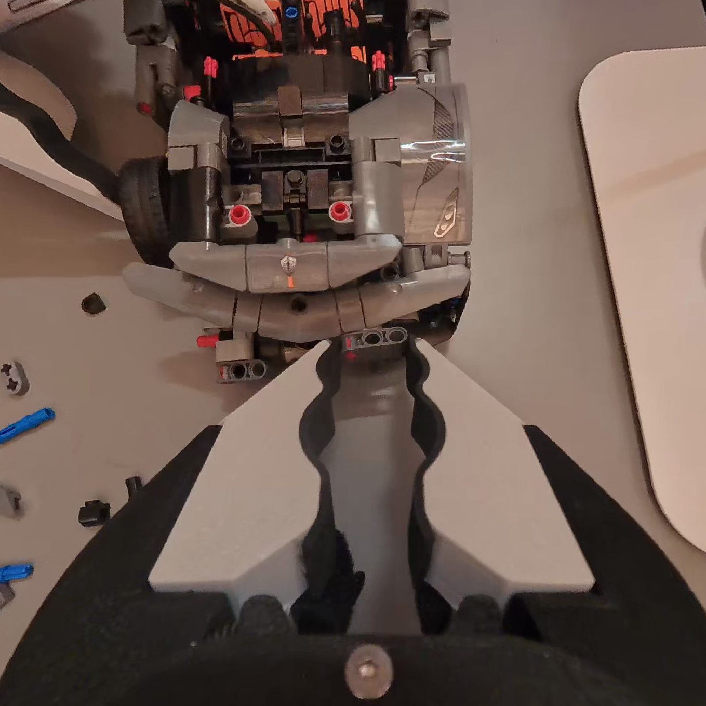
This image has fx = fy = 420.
(1) Can you tell how far the surface at (x=350, y=334) is from the camera, in mm? Return JSON.
Solution: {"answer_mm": 150}
(2) Would you say the surface at (x=408, y=316) or the surface at (x=263, y=428) is farther from the camera? Return JSON.
Solution: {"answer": "surface at (x=408, y=316)"}
(3) depth from camera for the surface at (x=221, y=68)
(in mm) Return JSON.
Solution: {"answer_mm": 164}
(4) how much deeper in the frame is the surface at (x=389, y=391) than the surface at (x=280, y=402)
(in mm) Return JSON.
Solution: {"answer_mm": 70}
(5) Tell me how far it is between the surface at (x=210, y=433) and the surface at (x=263, y=428). (in mm) Return JSON.
Solution: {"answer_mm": 12}
